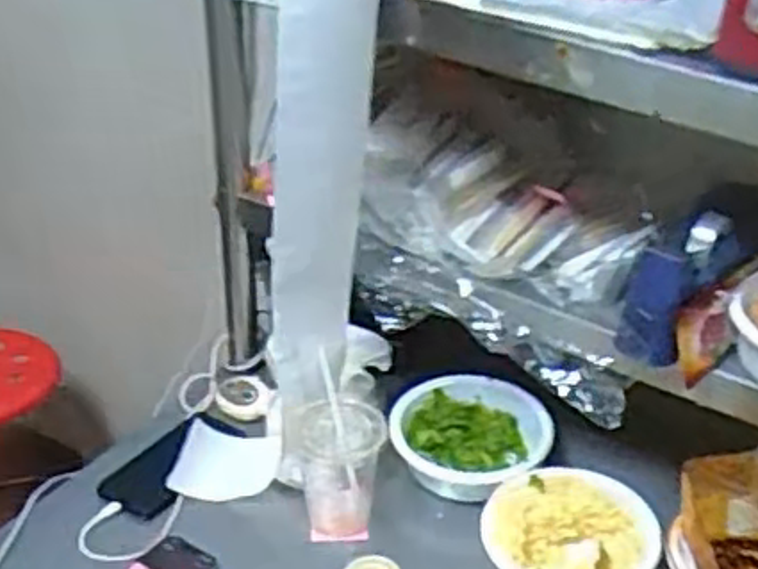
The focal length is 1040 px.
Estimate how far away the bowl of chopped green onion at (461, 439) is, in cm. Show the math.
Edge pixels: (387, 434), (555, 434)
Physical span ≈ 18.6 cm
Apparent span = 555 − 387 = 168 px
Depth = focal length × physical span ÷ apparent span = 1040 × 18.6 ÷ 168 = 115.1 cm
